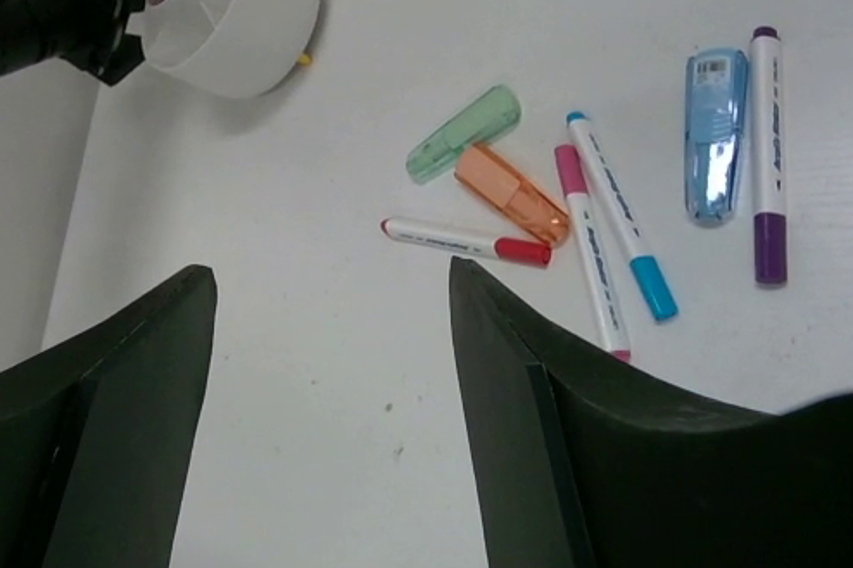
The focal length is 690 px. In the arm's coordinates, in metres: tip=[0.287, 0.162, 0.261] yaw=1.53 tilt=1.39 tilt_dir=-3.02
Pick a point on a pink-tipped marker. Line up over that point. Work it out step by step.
Pink-tipped marker: at (596, 265)
Going straight down, the gripper lands at: (706, 397)
Error right in the image ≈ -0.036 m
Error up in the image ≈ 0.070 m
Image right, in the arm's axes = (cos(yaw), sin(yaw)) = (cos(1.53), sin(1.53)) = (0.041, 0.999)
Image up, in the arm's axes = (-sin(yaw), cos(yaw)) = (-0.999, 0.041)
Move = error right * image right + error up * image up = -0.036 * (0.041, 0.999) + 0.070 * (-0.999, 0.041) = (-0.071, -0.033) m
Goal = tip + move = (0.287, 0.162) + (-0.071, -0.033) = (0.216, 0.129) m
Distance to move = sqrt((-0.071)^2 + (-0.033)^2) = 0.078 m
Lined up already (within 0.02 m)? 0.078 >= 0.02, so no
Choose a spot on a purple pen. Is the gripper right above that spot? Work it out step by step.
Purple pen: at (769, 147)
Going straight down, the gripper lands at: (706, 397)
Error right in the image ≈ 0.055 m
Error up in the image ≈ 0.102 m
Image right, in the arm's axes = (cos(yaw), sin(yaw)) = (cos(1.53), sin(1.53)) = (0.041, 0.999)
Image up, in the arm's axes = (-sin(yaw), cos(yaw)) = (-0.999, 0.041)
Move = error right * image right + error up * image up = 0.055 * (0.041, 0.999) + 0.102 * (-0.999, 0.041) = (-0.100, 0.059) m
Goal = tip + move = (0.287, 0.162) + (-0.100, 0.059) = (0.187, 0.221) m
Distance to move = sqrt((-0.100)^2 + 0.059^2) = 0.116 m
Lined up (within 0.02 m)? 0.116 >= 0.02, so no
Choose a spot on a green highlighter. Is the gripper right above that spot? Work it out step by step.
Green highlighter: at (492, 114)
Going straight down, the gripper lands at: (706, 397)
Error right in the image ≈ -0.081 m
Error up in the image ≈ 0.177 m
Image right, in the arm's axes = (cos(yaw), sin(yaw)) = (cos(1.53), sin(1.53)) = (0.041, 0.999)
Image up, in the arm's axes = (-sin(yaw), cos(yaw)) = (-0.999, 0.041)
Move = error right * image right + error up * image up = -0.081 * (0.041, 0.999) + 0.177 * (-0.999, 0.041) = (-0.180, -0.074) m
Goal = tip + move = (0.287, 0.162) + (-0.180, -0.074) = (0.107, 0.088) m
Distance to move = sqrt((-0.180)^2 + (-0.074)^2) = 0.195 m
Lined up (within 0.02 m)? 0.195 >= 0.02, so no
